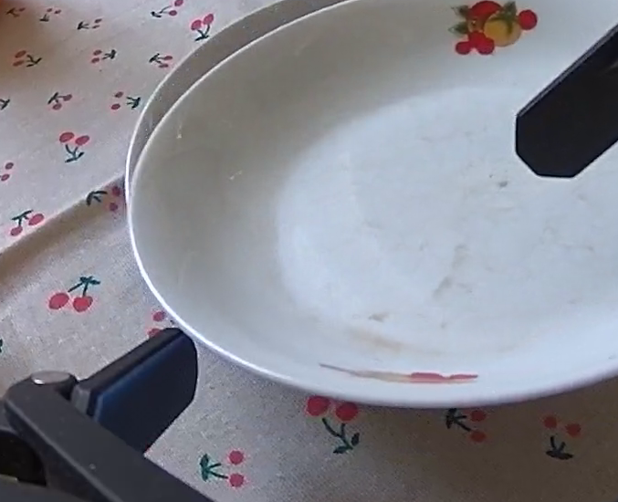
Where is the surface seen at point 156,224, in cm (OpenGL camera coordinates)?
(-3.7, 0.6, -16.2)

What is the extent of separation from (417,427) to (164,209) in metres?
0.084

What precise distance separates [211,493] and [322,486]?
2.8cm

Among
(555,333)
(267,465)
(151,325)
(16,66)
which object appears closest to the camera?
(555,333)

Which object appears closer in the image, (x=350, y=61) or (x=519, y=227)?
(x=519, y=227)

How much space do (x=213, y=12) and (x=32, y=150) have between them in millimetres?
107

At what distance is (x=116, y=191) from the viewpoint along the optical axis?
0.762 ft

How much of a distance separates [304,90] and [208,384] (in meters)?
0.092

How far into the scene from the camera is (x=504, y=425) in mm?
169

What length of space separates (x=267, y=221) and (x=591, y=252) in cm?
8.4

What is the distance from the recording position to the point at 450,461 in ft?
0.540

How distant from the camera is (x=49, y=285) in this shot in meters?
0.209

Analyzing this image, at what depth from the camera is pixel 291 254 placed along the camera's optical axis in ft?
0.558

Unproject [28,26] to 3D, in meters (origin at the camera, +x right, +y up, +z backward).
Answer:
(-0.148, 0.110, -0.316)

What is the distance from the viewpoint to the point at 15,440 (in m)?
0.094

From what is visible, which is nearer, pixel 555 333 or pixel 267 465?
pixel 555 333

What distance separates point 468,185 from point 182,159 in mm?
78

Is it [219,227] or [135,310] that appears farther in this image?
[135,310]

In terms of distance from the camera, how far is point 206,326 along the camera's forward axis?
134 mm

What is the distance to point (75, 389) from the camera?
109 millimetres

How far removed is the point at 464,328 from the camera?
152 millimetres

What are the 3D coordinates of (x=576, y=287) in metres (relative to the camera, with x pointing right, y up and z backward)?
(0.064, -0.010, -0.155)

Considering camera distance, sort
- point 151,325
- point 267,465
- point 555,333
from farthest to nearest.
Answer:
1. point 151,325
2. point 267,465
3. point 555,333
